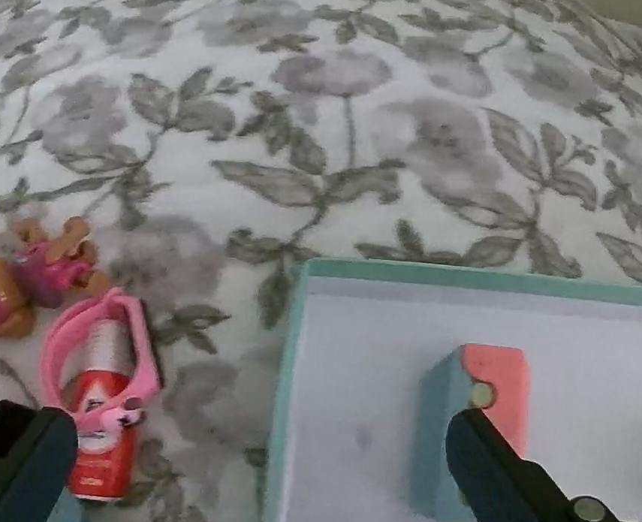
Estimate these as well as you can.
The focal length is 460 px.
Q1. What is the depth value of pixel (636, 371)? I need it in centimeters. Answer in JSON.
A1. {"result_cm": 19.2}

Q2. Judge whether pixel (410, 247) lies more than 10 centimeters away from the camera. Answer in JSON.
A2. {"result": true}

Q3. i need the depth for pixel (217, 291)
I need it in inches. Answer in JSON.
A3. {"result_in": 8.0}

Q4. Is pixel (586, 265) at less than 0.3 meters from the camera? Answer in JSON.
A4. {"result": true}

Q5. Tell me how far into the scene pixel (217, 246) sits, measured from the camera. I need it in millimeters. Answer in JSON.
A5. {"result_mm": 212}

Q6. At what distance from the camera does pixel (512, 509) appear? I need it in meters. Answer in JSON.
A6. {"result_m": 0.076}

